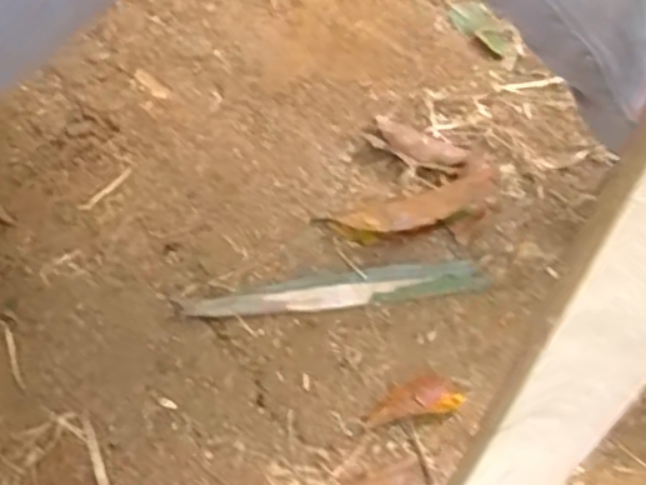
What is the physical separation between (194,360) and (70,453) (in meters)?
0.091

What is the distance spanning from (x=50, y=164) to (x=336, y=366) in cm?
23.2

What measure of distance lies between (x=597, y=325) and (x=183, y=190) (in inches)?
14.89

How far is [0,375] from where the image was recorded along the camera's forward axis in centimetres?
52.7

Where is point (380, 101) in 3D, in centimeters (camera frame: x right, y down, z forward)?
(4.0, -9.8, 59.7)

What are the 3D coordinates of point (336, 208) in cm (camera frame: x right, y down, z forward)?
(0.9, -2.3, 57.2)

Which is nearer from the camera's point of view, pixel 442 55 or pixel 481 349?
pixel 481 349

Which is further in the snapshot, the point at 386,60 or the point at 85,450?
the point at 386,60

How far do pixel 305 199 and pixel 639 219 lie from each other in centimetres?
38.6

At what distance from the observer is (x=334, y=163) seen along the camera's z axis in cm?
58.3

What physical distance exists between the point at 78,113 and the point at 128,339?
0.161 metres

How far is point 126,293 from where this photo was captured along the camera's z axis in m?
0.554

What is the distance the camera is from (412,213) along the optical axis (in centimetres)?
54.4

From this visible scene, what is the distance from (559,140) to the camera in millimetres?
586

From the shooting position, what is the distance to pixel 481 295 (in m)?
0.554

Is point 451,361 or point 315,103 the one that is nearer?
point 451,361

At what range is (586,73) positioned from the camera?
1.381ft

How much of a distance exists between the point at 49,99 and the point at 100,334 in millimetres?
169

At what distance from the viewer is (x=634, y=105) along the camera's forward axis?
0.423m

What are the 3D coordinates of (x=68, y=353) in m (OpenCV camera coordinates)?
(-0.160, 0.069, 0.538)

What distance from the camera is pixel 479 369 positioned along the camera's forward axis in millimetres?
540
